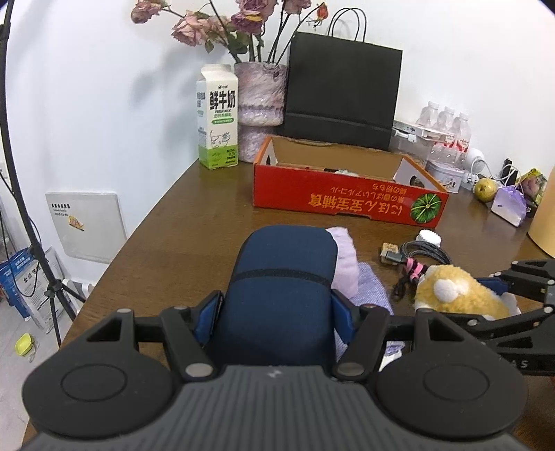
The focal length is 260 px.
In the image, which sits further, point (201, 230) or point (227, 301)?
point (201, 230)

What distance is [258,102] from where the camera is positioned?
0.505 m

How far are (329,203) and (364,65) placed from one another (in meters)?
0.350

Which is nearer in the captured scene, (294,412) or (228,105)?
(294,412)

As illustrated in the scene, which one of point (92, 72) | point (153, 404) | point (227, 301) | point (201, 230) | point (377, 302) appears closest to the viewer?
point (153, 404)

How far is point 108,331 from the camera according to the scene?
0.075 metres

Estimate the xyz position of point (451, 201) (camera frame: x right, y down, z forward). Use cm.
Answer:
(43.3, -7.4, 52.8)

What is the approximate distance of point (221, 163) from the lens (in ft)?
1.811

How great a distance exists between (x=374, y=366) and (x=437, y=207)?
1.323 feet

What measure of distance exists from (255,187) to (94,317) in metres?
0.281

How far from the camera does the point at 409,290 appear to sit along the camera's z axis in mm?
264

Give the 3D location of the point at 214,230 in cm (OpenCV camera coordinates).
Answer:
(-8.3, -0.1, 34.4)

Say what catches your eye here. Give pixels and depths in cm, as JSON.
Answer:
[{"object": "open red cardboard box", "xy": [347, 201], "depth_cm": 38.4}, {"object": "pear", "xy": [486, 189], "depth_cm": 52.7}, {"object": "milk carton", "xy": [218, 117], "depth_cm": 49.2}, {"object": "navy blue zip pouch", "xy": [281, 284], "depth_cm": 13.7}, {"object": "wooden table", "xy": [194, 222], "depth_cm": 35.9}]

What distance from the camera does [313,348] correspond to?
0.113 meters

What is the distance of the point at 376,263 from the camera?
0.305 metres

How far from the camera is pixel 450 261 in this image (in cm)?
29.4

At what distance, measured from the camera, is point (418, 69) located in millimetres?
534

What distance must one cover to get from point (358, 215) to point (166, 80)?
0.612m
